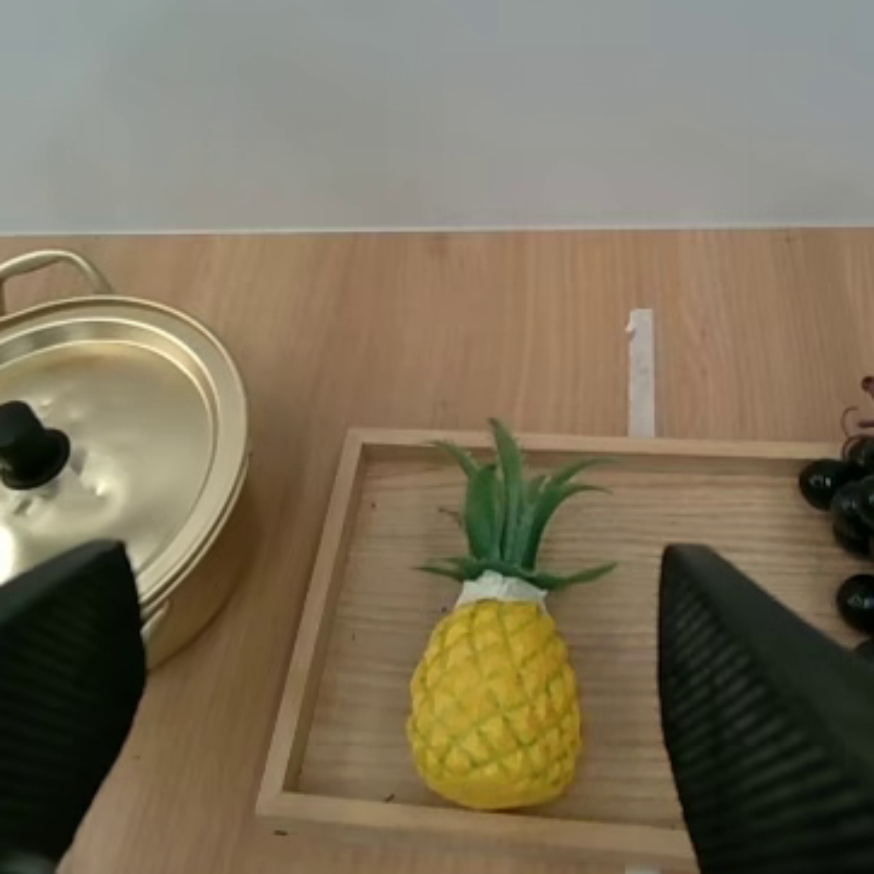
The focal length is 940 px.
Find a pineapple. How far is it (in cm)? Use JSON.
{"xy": [493, 725], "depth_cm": 29.1}
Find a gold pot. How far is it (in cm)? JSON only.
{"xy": [80, 418], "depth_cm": 37.5}
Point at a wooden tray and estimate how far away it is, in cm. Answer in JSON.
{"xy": [339, 773], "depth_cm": 34.0}
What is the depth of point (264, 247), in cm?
53.4
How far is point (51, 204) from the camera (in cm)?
54.1
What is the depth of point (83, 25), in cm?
44.2
